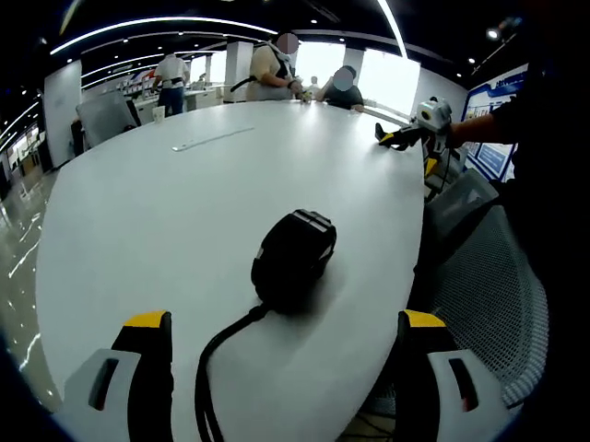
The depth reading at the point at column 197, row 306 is 0.174 m.
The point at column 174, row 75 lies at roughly 1.645 m from the camera.
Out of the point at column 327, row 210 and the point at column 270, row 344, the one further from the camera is the point at column 327, row 210.
